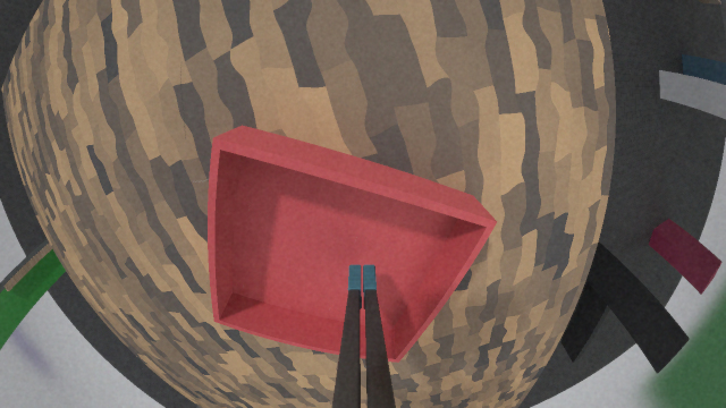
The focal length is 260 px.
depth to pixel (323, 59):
9.6 cm
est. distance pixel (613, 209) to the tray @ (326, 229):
174.1 cm
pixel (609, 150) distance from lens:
11.3 cm
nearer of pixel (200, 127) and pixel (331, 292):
pixel (200, 127)
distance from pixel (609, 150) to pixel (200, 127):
24.2 cm
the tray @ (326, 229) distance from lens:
12.8 cm
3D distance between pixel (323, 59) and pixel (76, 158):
19.6 cm
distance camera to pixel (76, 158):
10.4 cm
